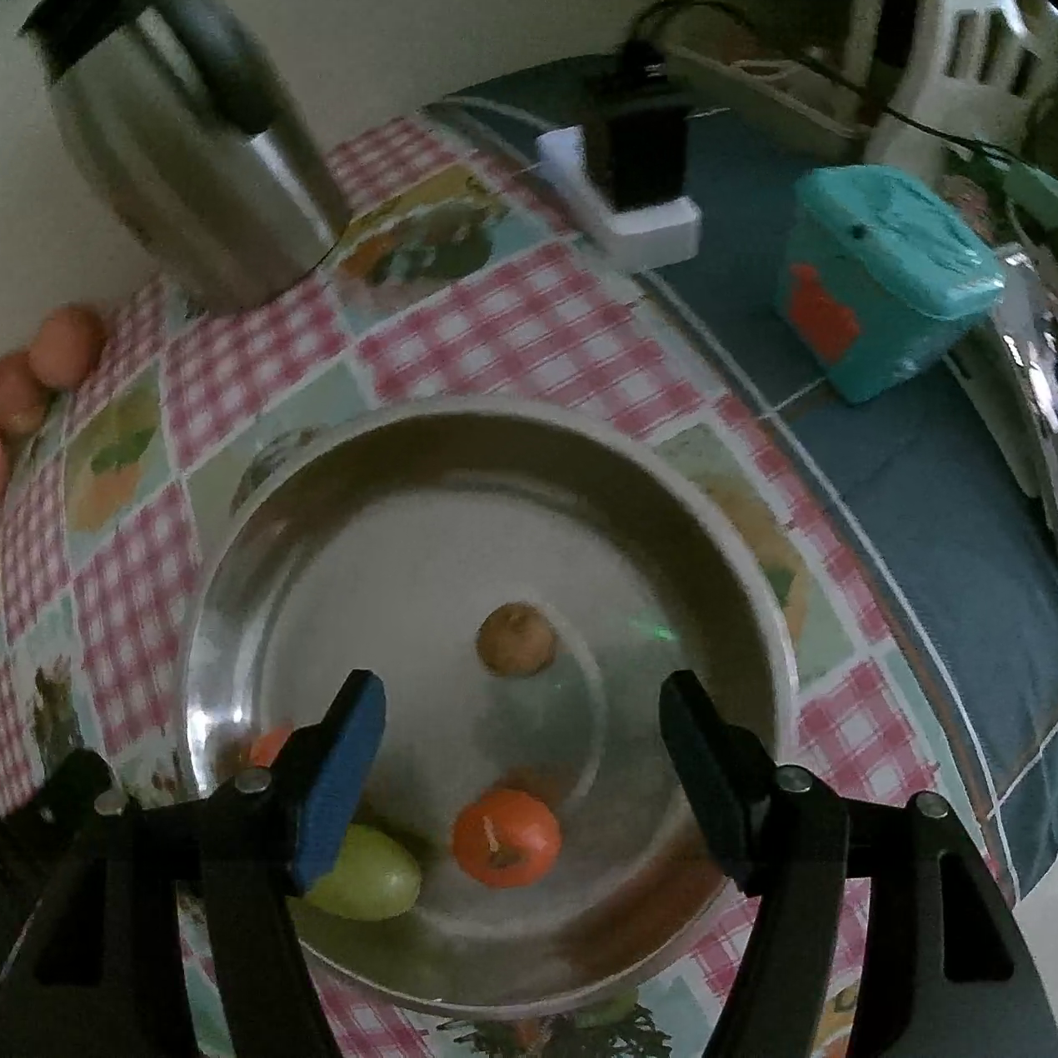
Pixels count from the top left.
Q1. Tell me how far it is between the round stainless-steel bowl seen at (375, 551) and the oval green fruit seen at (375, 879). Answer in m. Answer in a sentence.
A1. As the crow flies, the round stainless-steel bowl seen at (375, 551) to the oval green fruit seen at (375, 879) is 0.129 m.

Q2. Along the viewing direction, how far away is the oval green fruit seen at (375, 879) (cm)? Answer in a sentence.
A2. The estimated depth of the oval green fruit seen at (375, 879) from the camera is 14.6 cm.

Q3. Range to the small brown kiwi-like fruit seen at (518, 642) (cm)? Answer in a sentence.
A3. From where the picture was taken, the small brown kiwi-like fruit seen at (518, 642) is about 16.5 cm away.

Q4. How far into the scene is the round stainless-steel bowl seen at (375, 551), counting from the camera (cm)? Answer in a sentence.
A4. From the lens, the round stainless-steel bowl seen at (375, 551) is about 20.6 cm away.

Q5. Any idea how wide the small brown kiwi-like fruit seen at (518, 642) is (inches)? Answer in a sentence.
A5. The physical width of the small brown kiwi-like fruit seen at (518, 642) comes out to 1.0 in.

